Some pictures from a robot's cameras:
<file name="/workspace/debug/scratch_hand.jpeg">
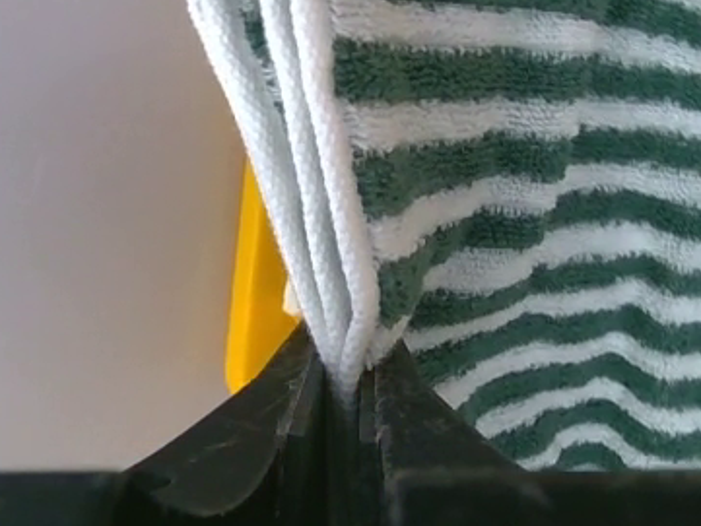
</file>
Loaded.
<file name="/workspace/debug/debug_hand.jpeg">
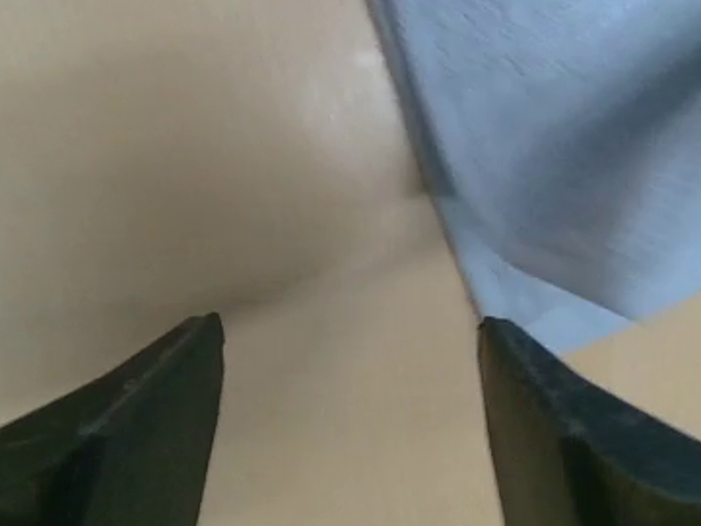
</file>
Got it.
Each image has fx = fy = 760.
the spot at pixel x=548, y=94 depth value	17.4 centimeters
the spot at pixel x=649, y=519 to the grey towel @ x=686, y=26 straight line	14.4 centimeters
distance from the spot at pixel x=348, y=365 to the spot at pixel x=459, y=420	4.1 centimeters
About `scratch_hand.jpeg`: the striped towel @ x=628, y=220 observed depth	22.3 centimeters
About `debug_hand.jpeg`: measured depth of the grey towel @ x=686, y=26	17.7 centimeters
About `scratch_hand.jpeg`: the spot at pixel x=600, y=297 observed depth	23.2 centimeters
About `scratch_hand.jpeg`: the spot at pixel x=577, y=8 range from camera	17.6 centimeters
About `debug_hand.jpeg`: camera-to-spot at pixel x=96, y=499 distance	9.6 centimeters
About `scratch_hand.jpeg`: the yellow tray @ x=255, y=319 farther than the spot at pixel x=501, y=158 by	12.6 centimeters
